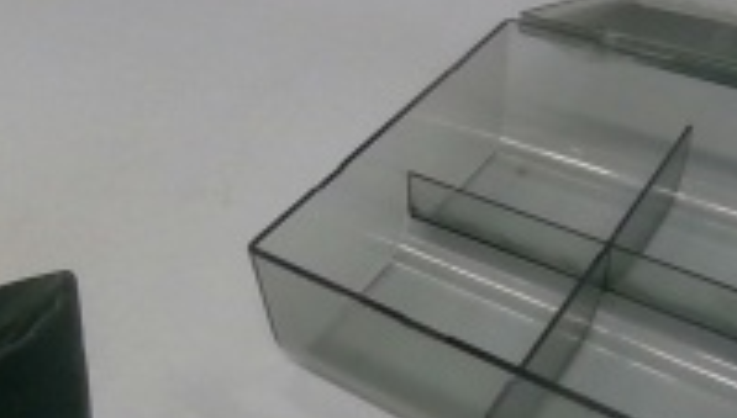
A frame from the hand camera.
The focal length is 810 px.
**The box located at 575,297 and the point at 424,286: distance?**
The estimated distance from the point at 424,286 to the box located at 575,297 is 2.0 inches.

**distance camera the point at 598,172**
The depth at the point at 598,172 is 10.1 inches.

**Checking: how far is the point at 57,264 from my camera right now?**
The point at 57,264 appears at a camera distance of 9.8 inches.

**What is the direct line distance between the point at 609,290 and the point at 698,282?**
The point at 609,290 and the point at 698,282 are 0.9 inches apart.

